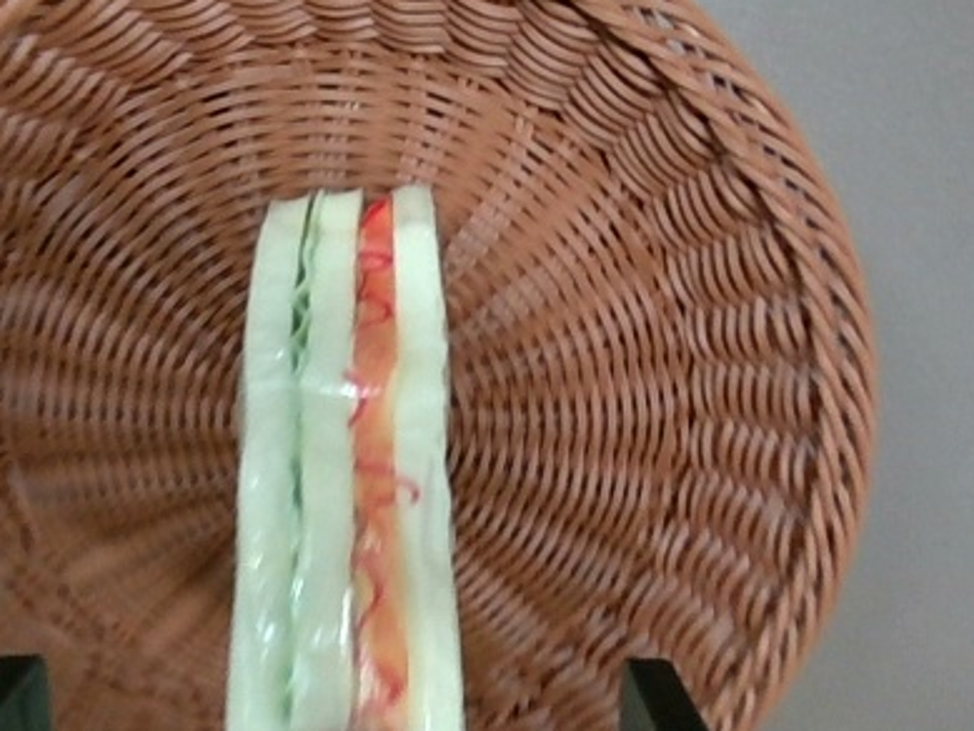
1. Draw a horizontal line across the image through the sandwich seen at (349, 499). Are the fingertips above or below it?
below
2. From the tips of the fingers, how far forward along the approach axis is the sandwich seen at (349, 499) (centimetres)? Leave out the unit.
6.2
